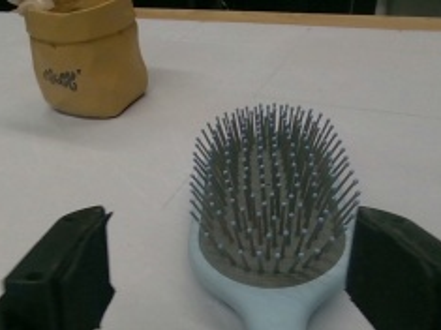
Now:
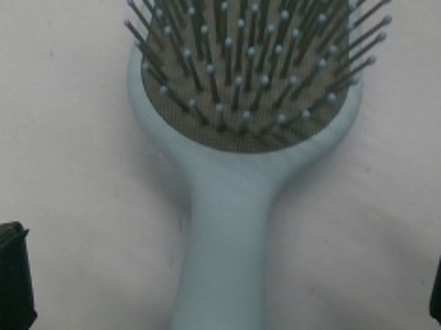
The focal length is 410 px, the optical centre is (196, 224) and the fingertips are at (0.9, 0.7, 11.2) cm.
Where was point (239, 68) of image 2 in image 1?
[268, 230]
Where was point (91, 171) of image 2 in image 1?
[163, 320]
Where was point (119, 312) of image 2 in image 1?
out of view
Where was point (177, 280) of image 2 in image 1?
out of view
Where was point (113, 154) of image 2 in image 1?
[180, 306]
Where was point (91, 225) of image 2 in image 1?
out of view
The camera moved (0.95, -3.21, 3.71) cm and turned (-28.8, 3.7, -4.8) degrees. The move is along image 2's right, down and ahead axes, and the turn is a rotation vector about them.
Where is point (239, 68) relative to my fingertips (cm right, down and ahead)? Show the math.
Match in image 1: (268, 230)
Lens distortion: small
Corrected for the turn = (268, 230) rotated by (28.8, -3.7, 4.8) degrees = (256, 14)
Parallax in y = 14 − 68 = -54 px
Pixels from centre = 14 − 224 = -210 px
Depth = (focal length × move down − pixels from centre × move ahead) ÷ parallax = (410 × (-3.21) − (-210) × 3.71) ÷ (-54) = (-1316.1 − (-779.1)) ÷ (-54) = -537 ÷ (-54) = 9.9 cm
Right of the camera = (x − centre x) × depth ÷ focal length = (239 − 196) × 9.9 ÷ 410 = 1.0 cm
Down from the camera = (y − centre y) × depth ÷ focal length = (68 − 224) × 9.9 ÷ 410 = -3.8 cm
Offset = (right, down, depth) − fingertips = (1.0, -3.8, 9.9) − (0.9, 0.7, 11.2) = (0.1, -4.5, -1.3) cm
Between the fingers? no
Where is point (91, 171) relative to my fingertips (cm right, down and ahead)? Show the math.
Match in image 1: (163, 320)
Lens distortion: small
Corrected for the turn = (163, 320) rotated by (28.8, -3.7, 4.8) degrees = (136, 105)
Parallax in y = 105 − 171 = -66 px
Pixels from centre = 105 − 224 = -119 px
Depth = (focal length × move down − pixels from centre × move ahead) ÷ parallax = (410 × (-3.21) − (-119) × 3.71) ÷ (-66) = (-1316.1 − (-441.49)) ÷ (-66) = -874.61 ÷ (-66) = 13.3 cm
Right of the camera = (x − centre x) × depth ÷ focal length = (91 − 196) × 13.3 ÷ 410 = -3.4 cm
Down from the camera = (y − centre y) × depth ÷ focal length = (171 − 224) × 13.3 ÷ 410 = -1.7 cm
Offset = (right, down, depth) − fingertips = (-3.4, -1.7, 13.3) − (0.9, 0.7, 11.2) = (-4.3, -2.4, 2.1) cm
Between the fingers? no
